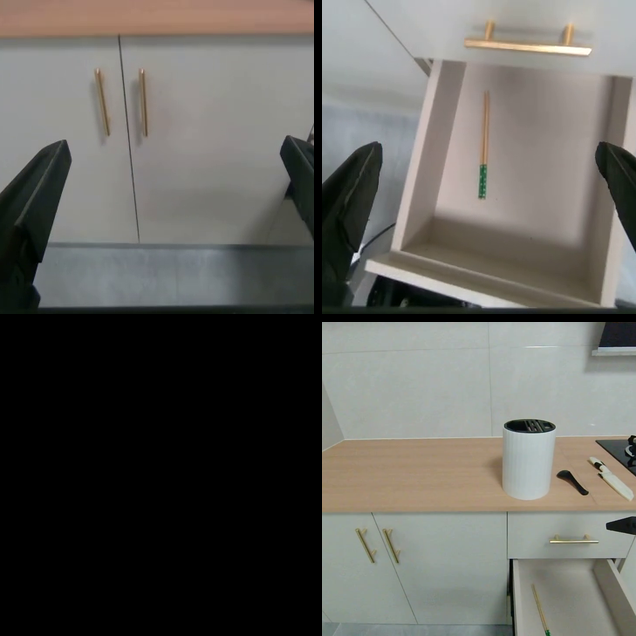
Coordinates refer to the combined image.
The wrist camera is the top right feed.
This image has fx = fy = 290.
The open drawer at [414, 192] or the chopsticks at [484, 143]: which one is farther away from the camera?
Answer:
chopsticks
does the camera sit more than 20cm from the point at [340, 30]
Answer:
yes
Is the point at [548, 146] further back in the scene than the point at [589, 24]?
Answer:
yes
Tell which is farther away: the point at [521, 99] or the point at [354, 136].
Answer:
point at [354, 136]
